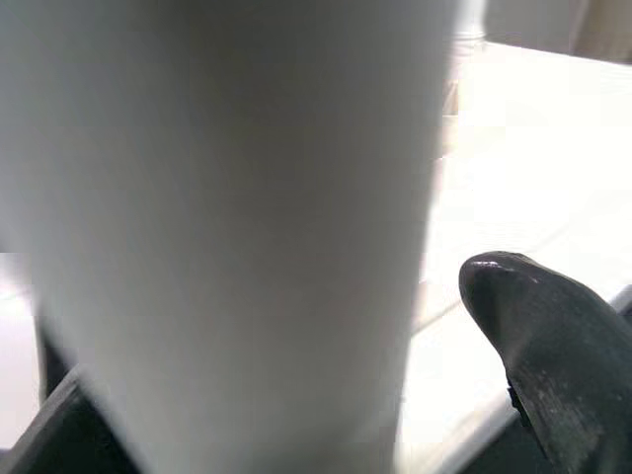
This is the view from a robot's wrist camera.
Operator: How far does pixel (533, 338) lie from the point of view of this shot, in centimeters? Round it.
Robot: Approximately 7 cm.
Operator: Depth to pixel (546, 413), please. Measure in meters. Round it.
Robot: About 0.06 m.
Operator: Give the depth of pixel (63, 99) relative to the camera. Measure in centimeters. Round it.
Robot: Looks like 5 cm.
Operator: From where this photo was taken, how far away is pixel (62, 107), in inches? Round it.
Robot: 2 in or so.
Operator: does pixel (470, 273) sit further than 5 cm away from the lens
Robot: Yes.
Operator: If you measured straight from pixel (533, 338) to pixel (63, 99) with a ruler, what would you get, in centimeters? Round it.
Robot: About 8 cm apart.
